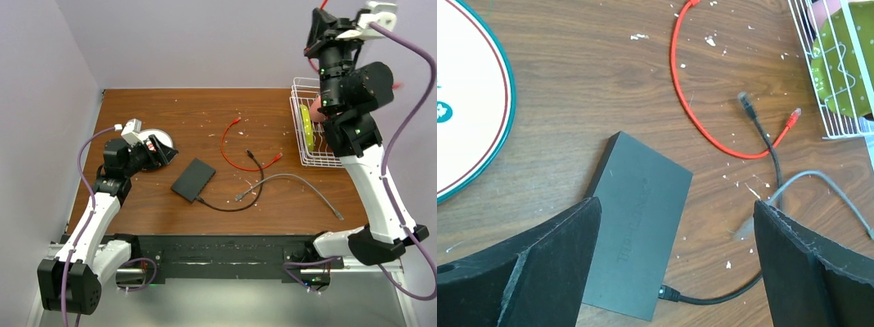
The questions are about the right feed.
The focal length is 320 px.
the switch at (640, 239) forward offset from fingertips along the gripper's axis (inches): 2.5
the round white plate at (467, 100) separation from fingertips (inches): 8.5
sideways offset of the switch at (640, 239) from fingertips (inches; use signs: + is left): +1.7
